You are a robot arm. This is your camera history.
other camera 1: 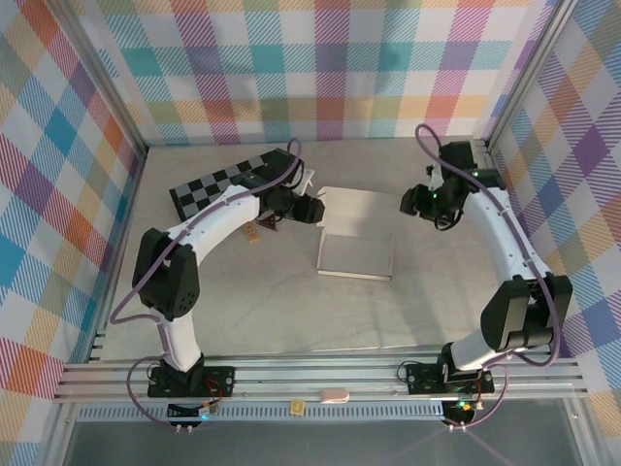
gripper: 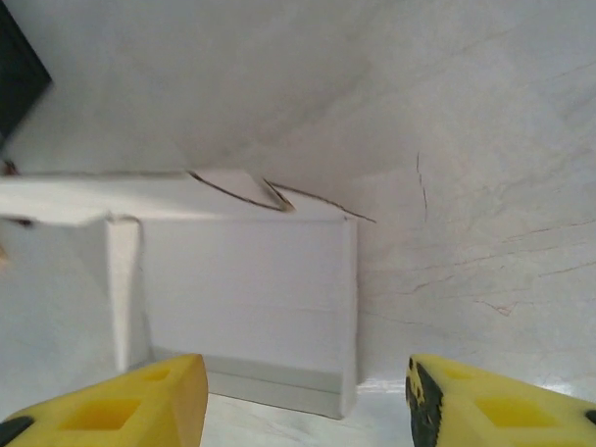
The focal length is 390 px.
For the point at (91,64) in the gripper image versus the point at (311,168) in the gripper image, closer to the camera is the point at (311,168) in the gripper image.
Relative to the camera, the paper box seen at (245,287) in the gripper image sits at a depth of 30.3 centimeters.
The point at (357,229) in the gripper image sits 26.6 centimeters from the camera.
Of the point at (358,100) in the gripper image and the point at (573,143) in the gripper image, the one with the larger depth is the point at (358,100) in the gripper image.
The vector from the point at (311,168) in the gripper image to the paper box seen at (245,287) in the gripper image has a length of 10.7 centimeters.
